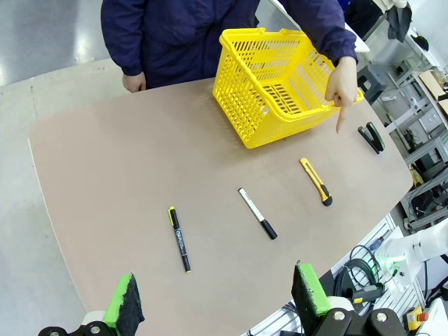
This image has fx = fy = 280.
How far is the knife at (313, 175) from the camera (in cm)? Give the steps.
Physical size ~ 14.5 cm
Endpoints: (303, 157), (330, 205)
Size in the image = sqrt((330 - 303)**2 + (205 - 157)**2) = 55 px
Distance = focal length * physical size / size in the image = 280 * 14.5 / 55 = 73.8 cm
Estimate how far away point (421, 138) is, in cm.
288.8
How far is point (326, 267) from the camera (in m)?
0.626
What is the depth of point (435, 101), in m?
1.604
